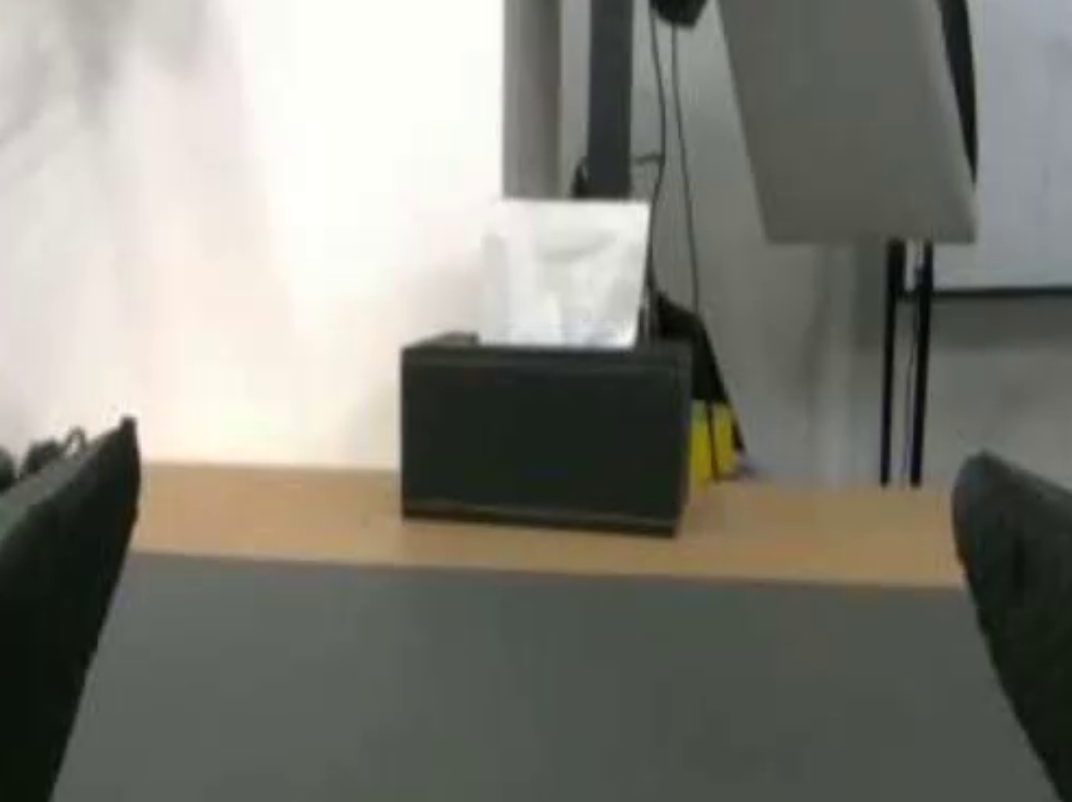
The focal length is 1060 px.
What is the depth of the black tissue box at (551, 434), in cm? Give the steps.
Physical span ≈ 20.0 cm
Opposite edges: (403, 430), (688, 439)
Span in the image = √((688 - 403)² + (439 - 430)²) = 285 px
Depth = focal length × physical span / span in the image = 1060 × 20.0 / 285 = 74.4 cm
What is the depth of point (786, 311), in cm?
309.6
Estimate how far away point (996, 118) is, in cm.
273.9
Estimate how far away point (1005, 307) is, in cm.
293.6
